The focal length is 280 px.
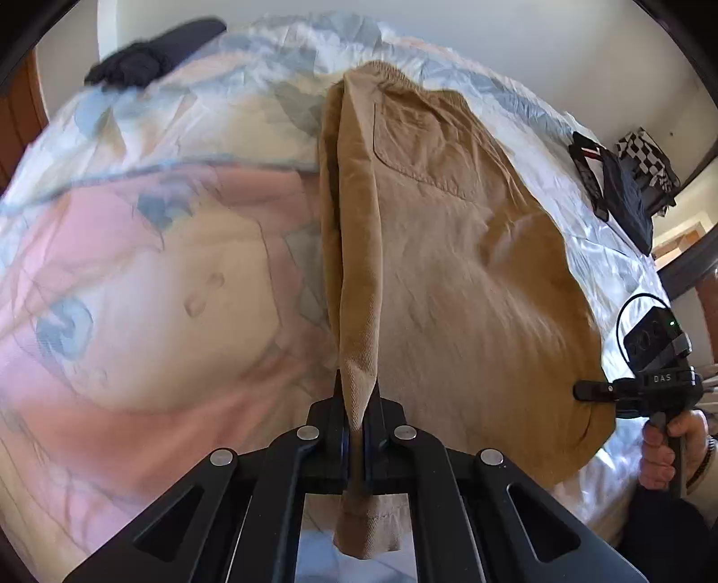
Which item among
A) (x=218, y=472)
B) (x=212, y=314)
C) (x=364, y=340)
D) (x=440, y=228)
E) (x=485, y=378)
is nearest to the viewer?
(x=218, y=472)

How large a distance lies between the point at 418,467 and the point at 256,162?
23.0 centimetres

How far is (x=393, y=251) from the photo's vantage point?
192mm

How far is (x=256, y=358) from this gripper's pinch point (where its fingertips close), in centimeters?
5.3

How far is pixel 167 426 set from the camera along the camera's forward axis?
108mm

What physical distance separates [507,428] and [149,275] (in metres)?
0.256

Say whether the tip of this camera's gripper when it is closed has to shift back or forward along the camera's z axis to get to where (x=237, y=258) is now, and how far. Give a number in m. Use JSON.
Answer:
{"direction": "forward", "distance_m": 0.029}

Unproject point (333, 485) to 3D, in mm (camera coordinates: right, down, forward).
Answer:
(-6, 50, 66)

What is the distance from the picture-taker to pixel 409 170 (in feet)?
0.767

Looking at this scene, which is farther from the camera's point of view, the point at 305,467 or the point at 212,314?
the point at 212,314

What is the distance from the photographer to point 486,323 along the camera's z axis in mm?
192

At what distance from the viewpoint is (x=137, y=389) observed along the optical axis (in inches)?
4.26

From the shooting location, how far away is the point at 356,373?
109 mm

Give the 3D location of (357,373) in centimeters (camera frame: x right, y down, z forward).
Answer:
(0.1, 2.6, 10.9)

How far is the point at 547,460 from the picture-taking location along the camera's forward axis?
151mm

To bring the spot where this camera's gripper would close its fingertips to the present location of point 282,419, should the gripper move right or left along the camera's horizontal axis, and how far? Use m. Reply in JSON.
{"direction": "left", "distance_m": 0.037}

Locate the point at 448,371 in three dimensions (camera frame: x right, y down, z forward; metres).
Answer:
(0.060, 0.041, 0.169)

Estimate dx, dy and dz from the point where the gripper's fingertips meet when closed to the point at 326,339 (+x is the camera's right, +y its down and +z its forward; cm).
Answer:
(-1.6, -1.7, 2.4)

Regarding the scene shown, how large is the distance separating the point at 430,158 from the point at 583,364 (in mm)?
259

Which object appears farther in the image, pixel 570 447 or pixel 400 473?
pixel 570 447

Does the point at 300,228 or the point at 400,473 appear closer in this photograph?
the point at 400,473

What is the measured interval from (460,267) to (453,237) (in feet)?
0.095

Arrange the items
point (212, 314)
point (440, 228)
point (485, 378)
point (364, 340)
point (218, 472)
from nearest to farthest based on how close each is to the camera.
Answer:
1. point (218, 472)
2. point (364, 340)
3. point (212, 314)
4. point (485, 378)
5. point (440, 228)

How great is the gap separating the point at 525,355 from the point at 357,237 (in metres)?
0.163

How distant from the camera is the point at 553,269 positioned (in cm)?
23.6

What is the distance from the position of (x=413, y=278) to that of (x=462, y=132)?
0.245 metres

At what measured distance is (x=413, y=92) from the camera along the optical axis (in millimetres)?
281
